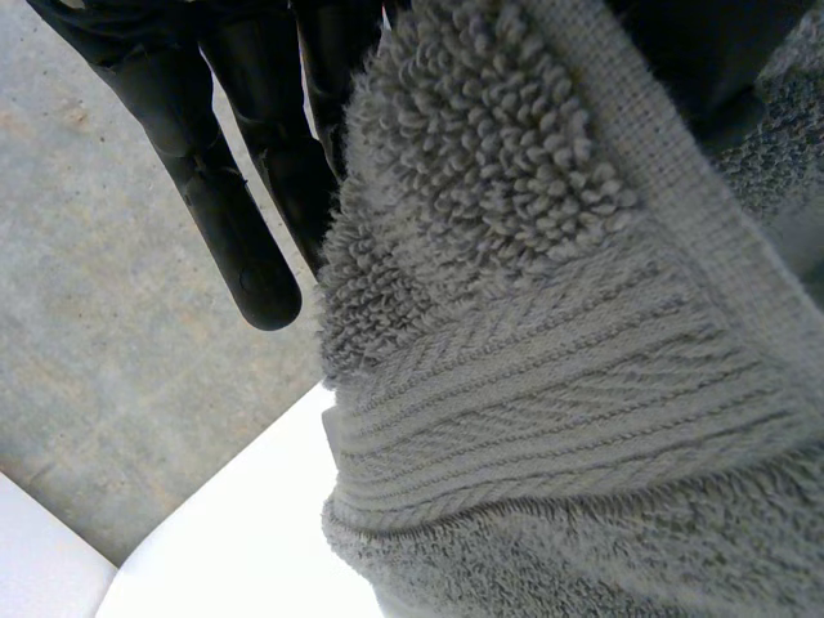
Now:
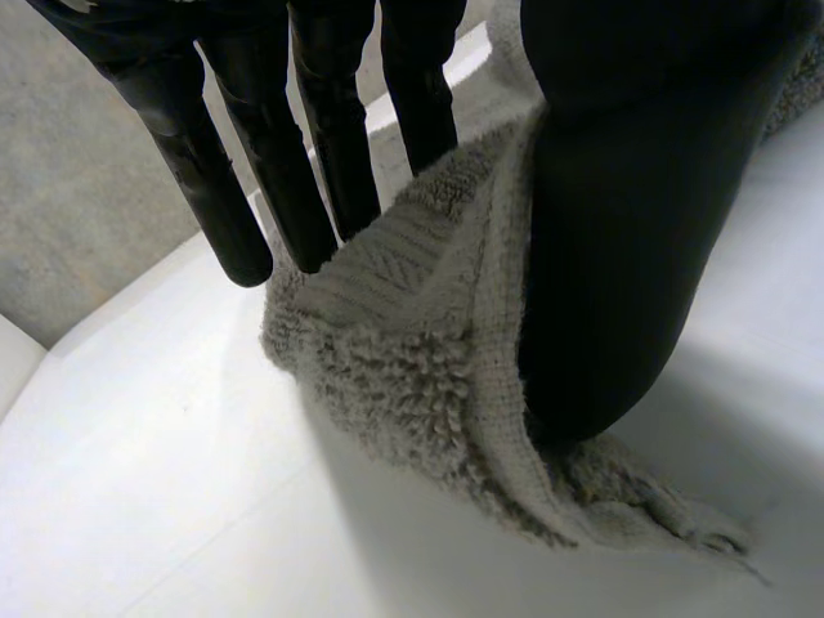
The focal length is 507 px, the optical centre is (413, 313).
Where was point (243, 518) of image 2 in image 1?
out of view
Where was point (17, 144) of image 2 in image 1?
[105, 368]
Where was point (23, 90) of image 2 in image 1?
[115, 321]
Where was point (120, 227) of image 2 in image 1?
[192, 433]
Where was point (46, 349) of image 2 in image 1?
[117, 567]
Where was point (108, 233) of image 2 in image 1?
[181, 440]
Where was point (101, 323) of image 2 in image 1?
[170, 540]
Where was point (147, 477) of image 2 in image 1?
out of view
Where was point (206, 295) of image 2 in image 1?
[275, 519]
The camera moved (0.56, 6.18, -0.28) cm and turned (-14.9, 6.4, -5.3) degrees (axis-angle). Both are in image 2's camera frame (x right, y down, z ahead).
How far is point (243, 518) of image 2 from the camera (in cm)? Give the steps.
Match in image 1: out of view, so can't triangulate
Depth by eye ~ 19.7 cm
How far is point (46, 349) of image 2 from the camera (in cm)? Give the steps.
Match in image 1: (117, 567)
Lens distortion: small
Without the rotation = (117, 567) rotated by (14.9, -6.4, 5.3) degrees = (49, 401)
Shift in y = 401 - 349 = 52 px
Pixels from centre = 401 - 313 = 88 px
Depth = (focal length * move down - pixels from centre * move ahead) / shift = (507 * 6.18 - 88 * (-0.28)) / 52 = (3133.26 - (-24.64)) / 52 = 3157.9 / 52 = 60.7 cm
